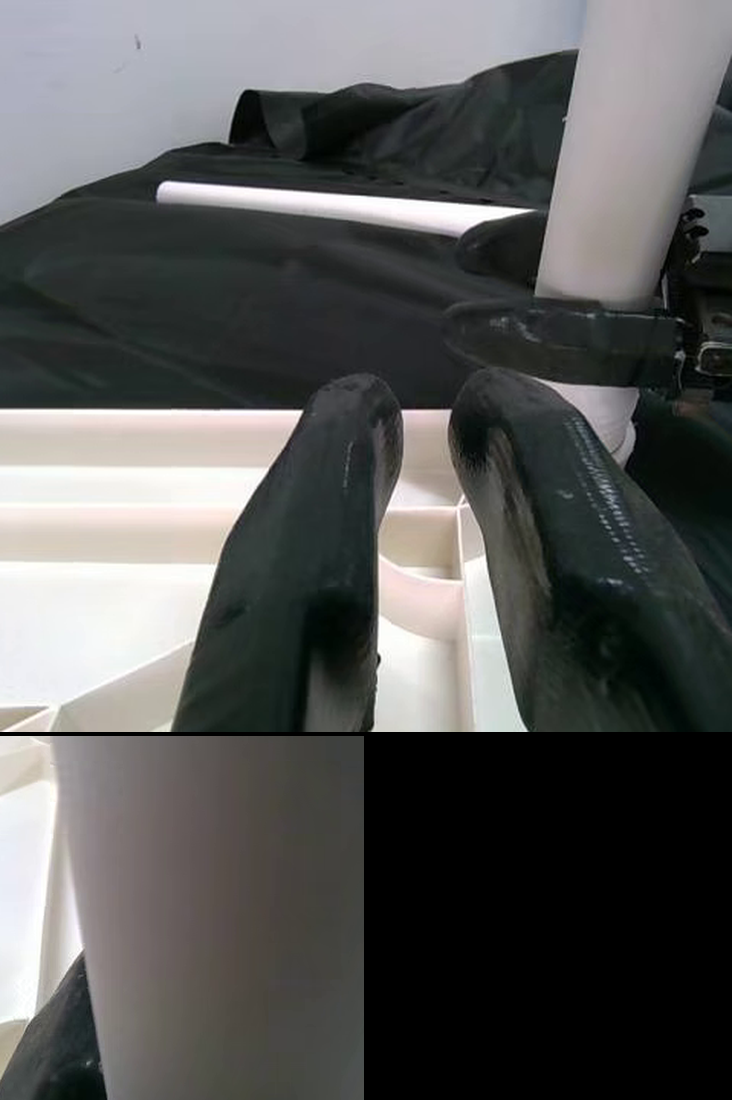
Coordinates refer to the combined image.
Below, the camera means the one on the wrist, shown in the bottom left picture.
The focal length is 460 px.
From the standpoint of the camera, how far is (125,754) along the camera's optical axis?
0.149ft

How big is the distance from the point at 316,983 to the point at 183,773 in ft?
0.087

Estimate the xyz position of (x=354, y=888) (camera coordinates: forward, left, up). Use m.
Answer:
(0.045, -0.017, 0.003)

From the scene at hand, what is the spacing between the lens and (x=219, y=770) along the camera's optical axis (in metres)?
0.043

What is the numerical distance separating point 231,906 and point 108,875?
0.048 feet

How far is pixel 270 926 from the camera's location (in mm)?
48

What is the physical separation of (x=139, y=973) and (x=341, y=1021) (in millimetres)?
24

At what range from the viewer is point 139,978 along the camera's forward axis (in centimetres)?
5.6

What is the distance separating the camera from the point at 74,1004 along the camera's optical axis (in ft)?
0.214

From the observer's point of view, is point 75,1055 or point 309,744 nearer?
point 309,744

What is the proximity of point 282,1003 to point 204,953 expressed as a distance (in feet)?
0.035

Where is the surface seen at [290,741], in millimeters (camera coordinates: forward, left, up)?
(40, -10, 16)

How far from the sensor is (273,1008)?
5.3 centimetres

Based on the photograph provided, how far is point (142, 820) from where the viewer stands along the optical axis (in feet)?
0.155

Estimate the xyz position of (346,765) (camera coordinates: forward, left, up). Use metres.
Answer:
(0.040, -0.015, 0.014)

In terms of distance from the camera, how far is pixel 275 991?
5.2 cm

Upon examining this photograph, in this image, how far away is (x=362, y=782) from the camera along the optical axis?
0.040 m
